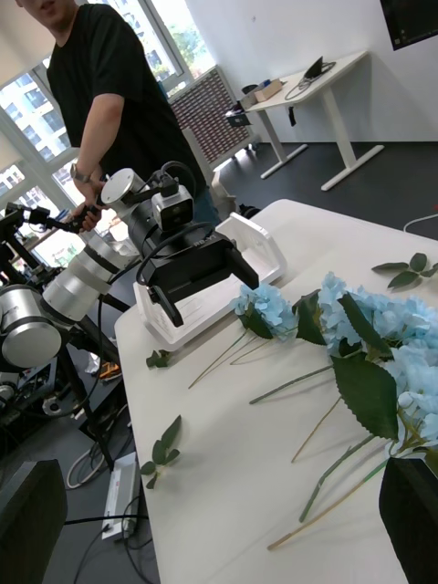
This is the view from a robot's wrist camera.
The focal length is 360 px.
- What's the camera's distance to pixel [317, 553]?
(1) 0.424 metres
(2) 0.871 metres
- 1
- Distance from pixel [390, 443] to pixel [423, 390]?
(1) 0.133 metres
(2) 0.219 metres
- 1
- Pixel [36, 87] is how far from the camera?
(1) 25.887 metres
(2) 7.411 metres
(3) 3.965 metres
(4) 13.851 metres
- 3
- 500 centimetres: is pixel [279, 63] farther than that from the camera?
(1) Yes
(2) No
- 2
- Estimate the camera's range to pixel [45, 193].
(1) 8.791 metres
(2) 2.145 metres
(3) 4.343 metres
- 3
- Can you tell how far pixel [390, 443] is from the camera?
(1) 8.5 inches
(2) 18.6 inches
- 2
